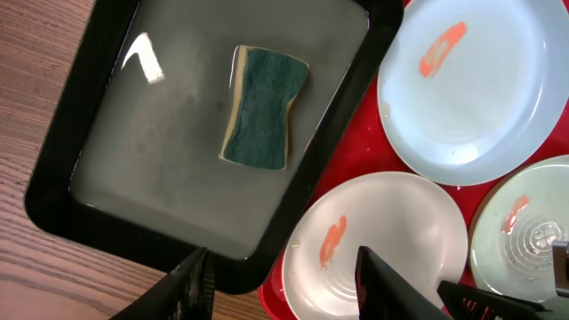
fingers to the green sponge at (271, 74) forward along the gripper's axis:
148 mm
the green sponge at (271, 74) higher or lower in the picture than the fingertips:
higher
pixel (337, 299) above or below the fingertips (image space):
below
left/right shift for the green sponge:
left by 9 mm
